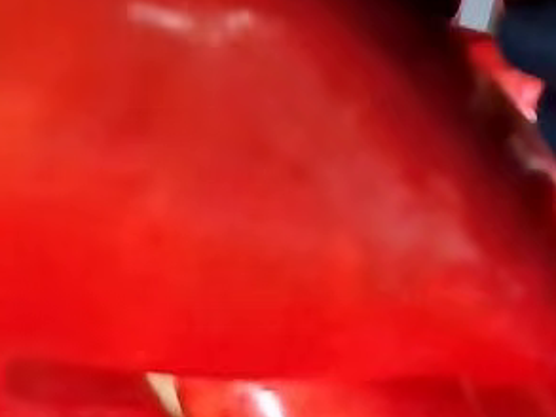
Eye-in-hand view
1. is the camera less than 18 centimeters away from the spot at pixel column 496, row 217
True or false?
true
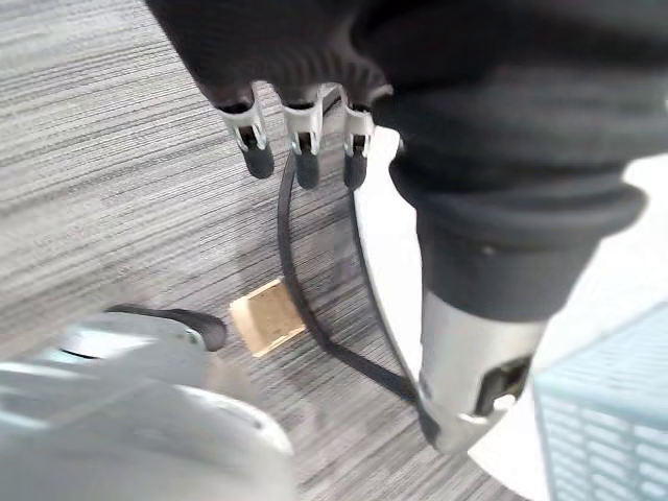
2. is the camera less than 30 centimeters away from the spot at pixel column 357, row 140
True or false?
true
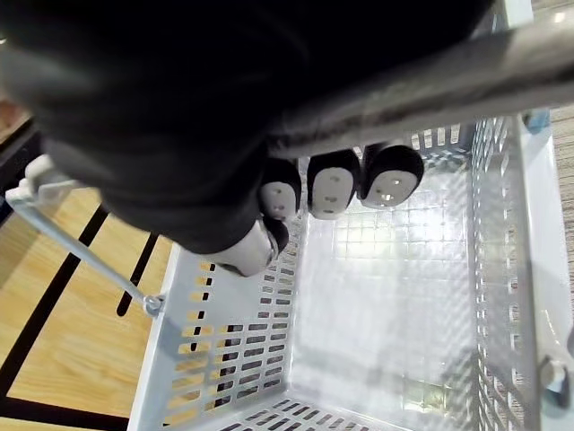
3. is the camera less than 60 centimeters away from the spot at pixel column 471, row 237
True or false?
true
